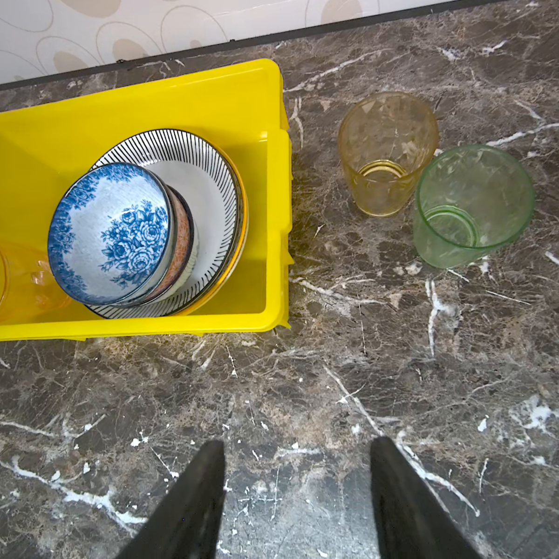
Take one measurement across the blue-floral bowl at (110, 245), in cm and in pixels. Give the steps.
Actual size ≈ 11.6 cm
Edges: (111, 163), (111, 304)
Size in pixels = 304 - 163 = 141 px
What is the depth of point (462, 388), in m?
0.294
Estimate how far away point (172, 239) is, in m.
0.257
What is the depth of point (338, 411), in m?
0.310
